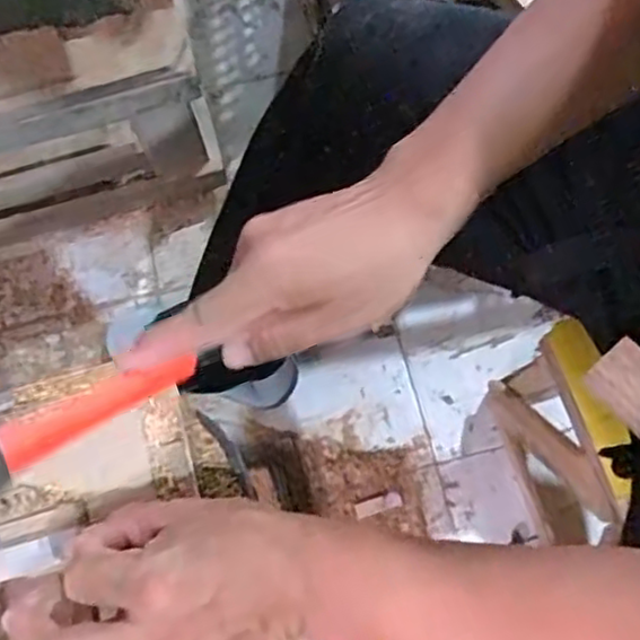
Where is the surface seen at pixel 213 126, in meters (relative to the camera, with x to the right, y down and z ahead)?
(-0.158, -0.288, 1.055)

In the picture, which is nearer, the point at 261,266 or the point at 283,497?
the point at 261,266

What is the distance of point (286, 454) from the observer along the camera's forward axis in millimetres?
917

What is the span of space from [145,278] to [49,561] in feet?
2.015

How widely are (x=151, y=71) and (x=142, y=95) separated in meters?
0.033

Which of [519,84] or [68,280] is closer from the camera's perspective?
[519,84]

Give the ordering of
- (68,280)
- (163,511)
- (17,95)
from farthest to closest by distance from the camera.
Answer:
1. (68,280)
2. (17,95)
3. (163,511)

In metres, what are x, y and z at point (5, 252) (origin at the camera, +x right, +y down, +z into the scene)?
(-0.436, -0.097, 1.002)

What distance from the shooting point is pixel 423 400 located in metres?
0.946

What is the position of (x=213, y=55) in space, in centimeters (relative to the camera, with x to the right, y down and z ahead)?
(-16.3, -40.4, 107.1)

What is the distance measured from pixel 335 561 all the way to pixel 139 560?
9.5cm

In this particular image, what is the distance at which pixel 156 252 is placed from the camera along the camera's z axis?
1.004 m

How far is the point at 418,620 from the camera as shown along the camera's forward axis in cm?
35.5

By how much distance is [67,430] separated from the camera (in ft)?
1.099

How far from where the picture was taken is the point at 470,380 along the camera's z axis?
94.8 centimetres

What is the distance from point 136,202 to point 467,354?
0.482 metres

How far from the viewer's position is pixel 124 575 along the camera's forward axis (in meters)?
0.352

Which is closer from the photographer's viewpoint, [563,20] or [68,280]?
[563,20]

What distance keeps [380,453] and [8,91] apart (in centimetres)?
59.1

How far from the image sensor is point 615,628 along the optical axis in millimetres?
322

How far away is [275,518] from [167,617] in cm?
6.9

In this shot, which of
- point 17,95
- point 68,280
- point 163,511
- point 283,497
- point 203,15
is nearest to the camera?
point 163,511

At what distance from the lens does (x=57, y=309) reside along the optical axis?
0.986 metres
